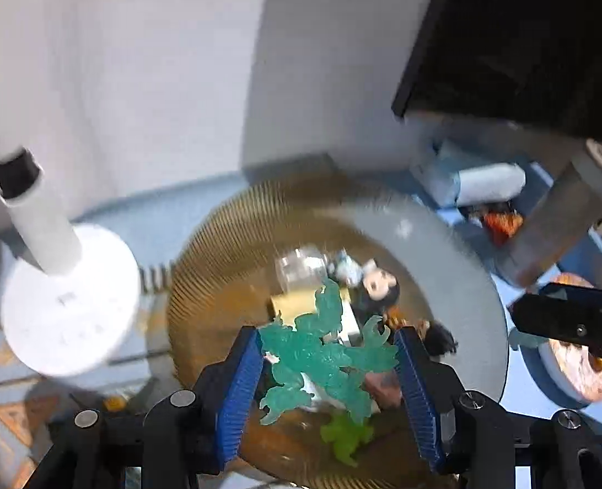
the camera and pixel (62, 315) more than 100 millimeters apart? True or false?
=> True.
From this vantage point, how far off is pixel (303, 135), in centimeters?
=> 36.3 centimeters.
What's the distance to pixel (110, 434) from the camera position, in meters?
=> 0.066 meters.
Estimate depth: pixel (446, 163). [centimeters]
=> 40.5 centimeters.
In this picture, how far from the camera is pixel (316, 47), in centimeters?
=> 27.8 centimeters.
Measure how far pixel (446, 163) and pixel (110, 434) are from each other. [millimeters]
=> 441 millimeters.
